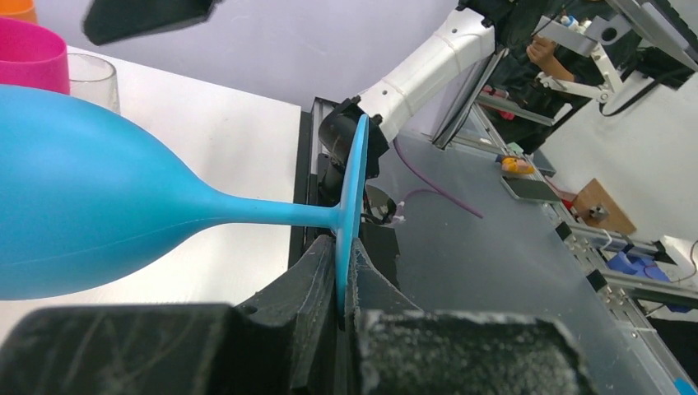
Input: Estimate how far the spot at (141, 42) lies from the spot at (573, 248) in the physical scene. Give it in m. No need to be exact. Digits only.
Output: 0.92
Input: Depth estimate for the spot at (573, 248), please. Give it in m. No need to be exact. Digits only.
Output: 0.70
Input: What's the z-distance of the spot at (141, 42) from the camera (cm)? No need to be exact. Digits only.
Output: 67
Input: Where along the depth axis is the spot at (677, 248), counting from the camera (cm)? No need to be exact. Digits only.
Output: 74
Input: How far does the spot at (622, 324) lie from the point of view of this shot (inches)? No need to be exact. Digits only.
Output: 23
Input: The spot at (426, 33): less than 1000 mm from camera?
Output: Yes
